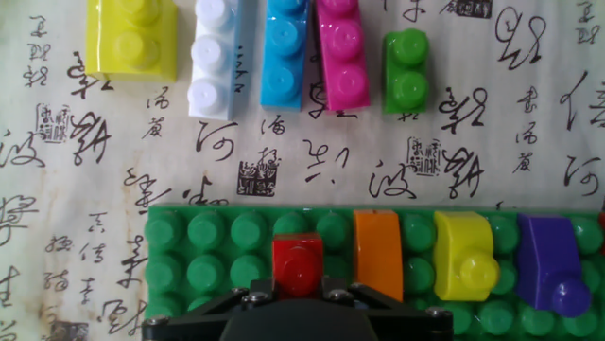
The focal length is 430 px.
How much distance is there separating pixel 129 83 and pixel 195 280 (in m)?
0.17

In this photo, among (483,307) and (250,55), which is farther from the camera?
(250,55)

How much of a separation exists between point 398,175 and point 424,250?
2.56 inches

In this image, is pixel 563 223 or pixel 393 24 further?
pixel 393 24

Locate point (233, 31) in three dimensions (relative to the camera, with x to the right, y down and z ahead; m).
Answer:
(-0.055, -0.104, 0.332)

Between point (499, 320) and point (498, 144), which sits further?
point (498, 144)

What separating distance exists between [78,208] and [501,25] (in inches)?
14.85

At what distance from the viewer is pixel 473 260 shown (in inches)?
11.28

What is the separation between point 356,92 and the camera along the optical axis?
0.974 feet

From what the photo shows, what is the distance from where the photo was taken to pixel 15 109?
1.137ft

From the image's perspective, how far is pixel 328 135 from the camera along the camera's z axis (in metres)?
0.35

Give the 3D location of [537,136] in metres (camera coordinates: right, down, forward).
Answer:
(0.193, -0.024, 0.357)

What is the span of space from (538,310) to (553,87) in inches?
7.07

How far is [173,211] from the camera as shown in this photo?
322 millimetres

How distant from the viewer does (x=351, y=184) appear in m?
0.35

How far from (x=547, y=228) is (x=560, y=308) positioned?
0.06 metres

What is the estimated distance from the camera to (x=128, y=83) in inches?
13.71

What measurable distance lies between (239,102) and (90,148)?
12.6cm

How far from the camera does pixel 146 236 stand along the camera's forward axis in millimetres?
312

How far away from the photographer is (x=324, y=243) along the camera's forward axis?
0.32m

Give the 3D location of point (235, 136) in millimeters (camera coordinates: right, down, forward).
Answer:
(-57, -24, 351)
